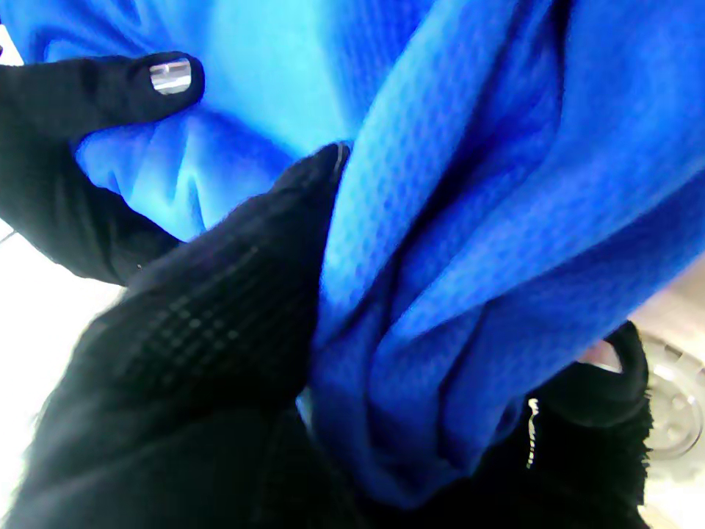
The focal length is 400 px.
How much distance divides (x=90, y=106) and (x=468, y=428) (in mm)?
162

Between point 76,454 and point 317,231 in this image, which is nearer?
point 76,454

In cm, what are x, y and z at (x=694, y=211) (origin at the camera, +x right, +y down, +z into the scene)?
(5.1, -0.8, 5.9)

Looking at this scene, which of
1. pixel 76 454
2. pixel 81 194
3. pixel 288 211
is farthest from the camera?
pixel 81 194

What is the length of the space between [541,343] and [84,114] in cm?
16.6

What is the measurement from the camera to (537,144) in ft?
0.202

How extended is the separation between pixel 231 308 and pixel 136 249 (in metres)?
0.138

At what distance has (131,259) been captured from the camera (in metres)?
0.174

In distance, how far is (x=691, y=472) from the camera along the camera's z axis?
0.434ft

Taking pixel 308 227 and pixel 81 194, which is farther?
pixel 81 194

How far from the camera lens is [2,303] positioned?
0.852 m

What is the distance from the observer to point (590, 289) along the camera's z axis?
64 mm

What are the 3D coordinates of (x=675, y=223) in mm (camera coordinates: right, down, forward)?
(49, -6, 60)

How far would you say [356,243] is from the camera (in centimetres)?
6.5

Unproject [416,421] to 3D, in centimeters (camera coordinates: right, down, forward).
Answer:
(1.2, 2.9, 7.5)

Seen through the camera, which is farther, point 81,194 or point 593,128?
point 81,194

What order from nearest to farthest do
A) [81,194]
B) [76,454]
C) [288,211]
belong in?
[76,454], [288,211], [81,194]

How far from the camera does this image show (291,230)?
6.9 centimetres

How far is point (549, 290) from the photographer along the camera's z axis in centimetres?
6.7

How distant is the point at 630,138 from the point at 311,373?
60 millimetres

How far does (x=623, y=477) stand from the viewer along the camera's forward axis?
3.61 inches
